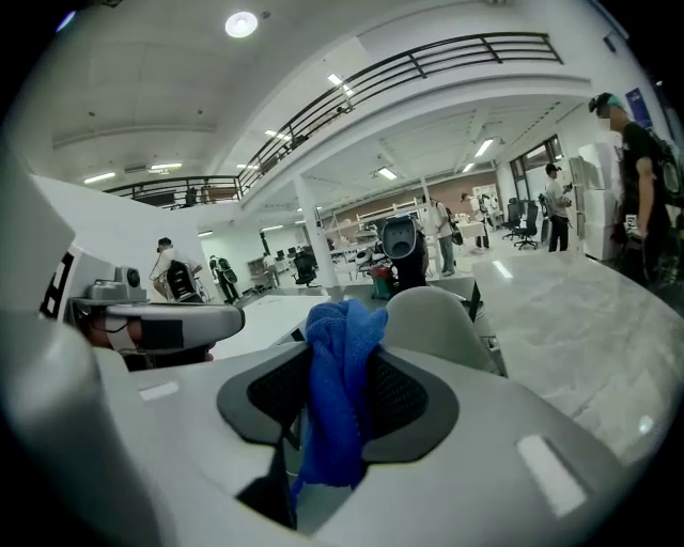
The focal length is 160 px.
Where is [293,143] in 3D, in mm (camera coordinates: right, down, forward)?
(-1017, -2661, 2845)

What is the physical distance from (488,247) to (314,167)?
4537 millimetres

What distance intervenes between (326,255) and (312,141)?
6.750ft

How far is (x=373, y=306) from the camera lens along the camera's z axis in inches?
84.52

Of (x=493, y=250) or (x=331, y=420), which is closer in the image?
(x=331, y=420)

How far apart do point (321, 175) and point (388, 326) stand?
13.596ft

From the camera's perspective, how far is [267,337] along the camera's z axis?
1.970 feet

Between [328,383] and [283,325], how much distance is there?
669 millimetres

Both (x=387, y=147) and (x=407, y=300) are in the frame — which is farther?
(x=387, y=147)

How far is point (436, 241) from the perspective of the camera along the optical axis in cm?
218.0

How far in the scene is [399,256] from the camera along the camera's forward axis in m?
1.408

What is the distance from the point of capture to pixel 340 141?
2134 mm

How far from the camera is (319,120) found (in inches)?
95.10

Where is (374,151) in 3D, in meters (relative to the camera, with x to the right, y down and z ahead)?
(0.695, -2.527, 2.972)

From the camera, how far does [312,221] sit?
297.4 cm

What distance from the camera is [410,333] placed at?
21.60 inches

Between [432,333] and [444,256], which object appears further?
[444,256]

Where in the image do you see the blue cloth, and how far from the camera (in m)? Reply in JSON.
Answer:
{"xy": [339, 396], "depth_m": 0.072}
